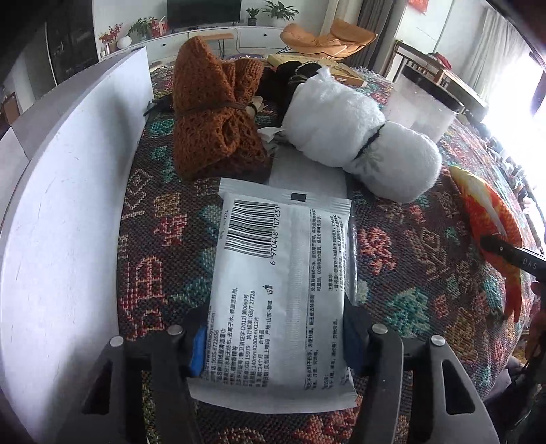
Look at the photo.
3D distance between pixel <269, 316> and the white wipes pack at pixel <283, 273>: 2cm
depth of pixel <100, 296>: 10cm
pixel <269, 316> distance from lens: 9cm
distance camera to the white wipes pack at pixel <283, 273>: 10cm
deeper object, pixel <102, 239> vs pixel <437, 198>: pixel <437, 198>
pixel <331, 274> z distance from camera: 10cm
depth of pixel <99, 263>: 11cm
